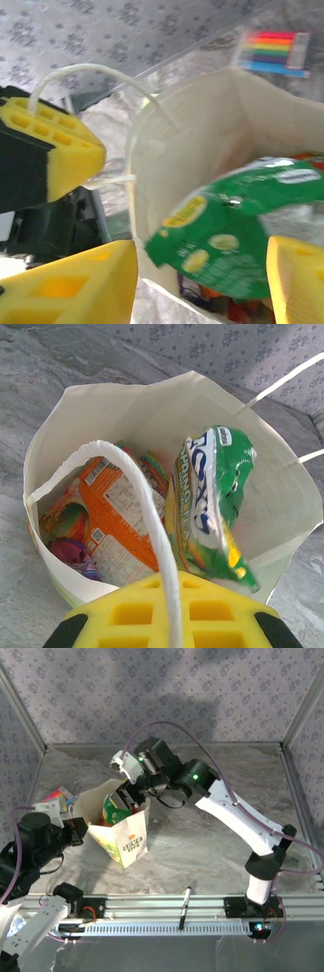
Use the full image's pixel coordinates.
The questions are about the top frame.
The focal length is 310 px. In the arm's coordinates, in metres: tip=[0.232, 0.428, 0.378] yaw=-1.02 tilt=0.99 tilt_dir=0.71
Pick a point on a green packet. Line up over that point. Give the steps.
Green packet: at (261, 223)
Spot straight below the gripper: (250, 287)
Gap right in the picture ≈ 0.014 m
Gap up in the picture ≈ 0.031 m
Picture right, in the arm's axes = (cos(yaw), sin(yaw)) = (cos(-1.02), sin(-1.02)) = (0.523, -0.852)
Picture up, in the arm's axes = (-sin(yaw), cos(yaw)) = (0.852, 0.523)
Move = gap right · picture right + gap up · picture up = 0.014 · (0.523, -0.852) + 0.031 · (0.852, 0.523) = (0.034, 0.004) m
Target = tip + move = (0.232, 0.428) + (0.034, 0.004) = (0.266, 0.432) m
Length of the move = √(0.034² + 0.004²) = 0.034 m
Lined up already (within 0.02 m)? 0.034 ≥ 0.02, so no
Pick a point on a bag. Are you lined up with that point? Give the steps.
Bag: at (206, 128)
Spot straight below the gripper: (250, 287)
Gap right in the picture ≈ -0.032 m
Gap up in the picture ≈ 0.146 m
Picture right, in the arm's axes = (cos(yaw), sin(yaw)) = (cos(-1.02), sin(-1.02)) = (0.523, -0.852)
Picture up, in the arm's axes = (-sin(yaw), cos(yaw)) = (0.852, 0.523)
Move = gap right · picture right + gap up · picture up = -0.032 · (0.523, -0.852) + 0.146 · (0.852, 0.523) = (0.108, 0.104) m
Target = tip + move = (0.232, 0.428) + (0.108, 0.104) = (0.340, 0.532) m
Length of the move = √(0.108² + 0.104²) = 0.150 m
Lined up (within 0.02 m)? 0.150 ≥ 0.02, so no
